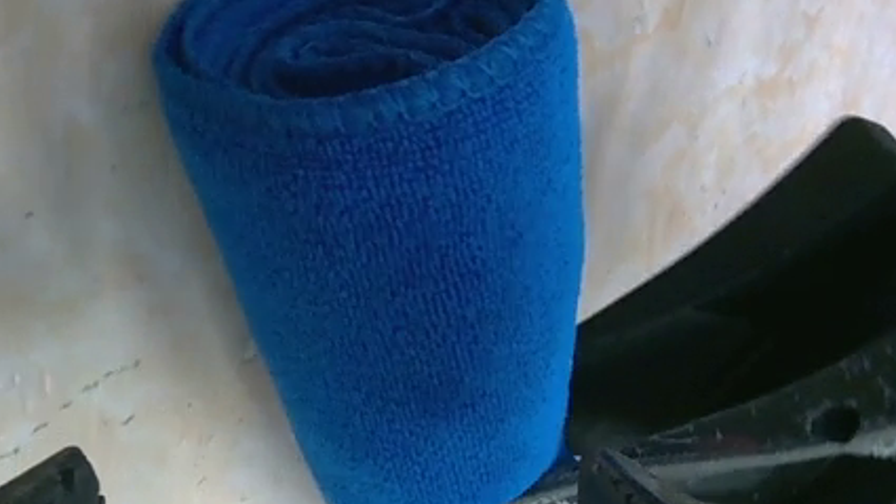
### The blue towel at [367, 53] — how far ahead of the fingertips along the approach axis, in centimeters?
Around 5.7cm to go.

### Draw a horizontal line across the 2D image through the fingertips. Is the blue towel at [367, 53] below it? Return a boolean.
False.

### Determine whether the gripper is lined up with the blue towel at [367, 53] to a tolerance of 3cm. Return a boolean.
false

